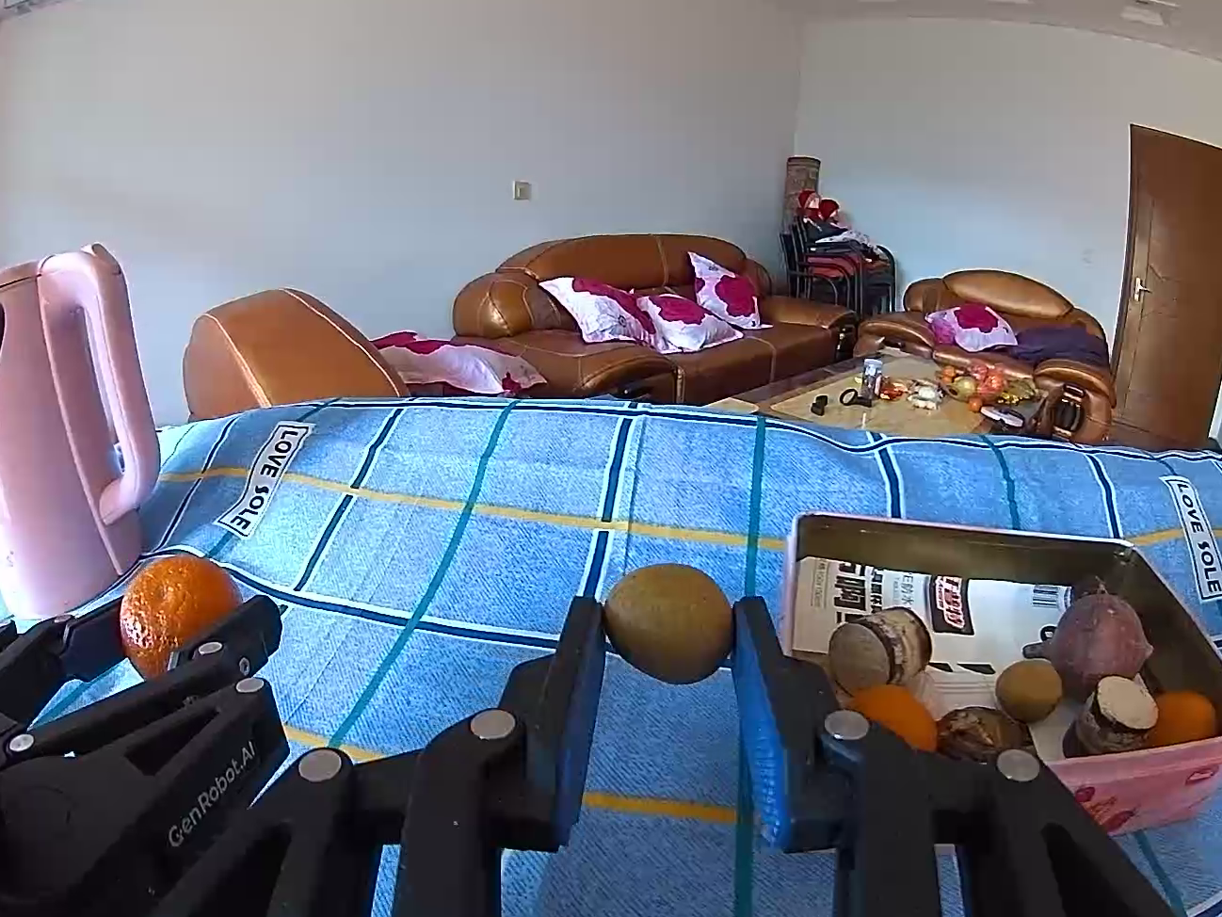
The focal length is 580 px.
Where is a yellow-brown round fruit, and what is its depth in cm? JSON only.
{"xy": [667, 616], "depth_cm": 11.2}
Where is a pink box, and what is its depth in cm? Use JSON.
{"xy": [1060, 561], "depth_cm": 25.5}
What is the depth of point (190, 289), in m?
1.54
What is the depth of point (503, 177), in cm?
242.8
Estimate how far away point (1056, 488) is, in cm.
30.3
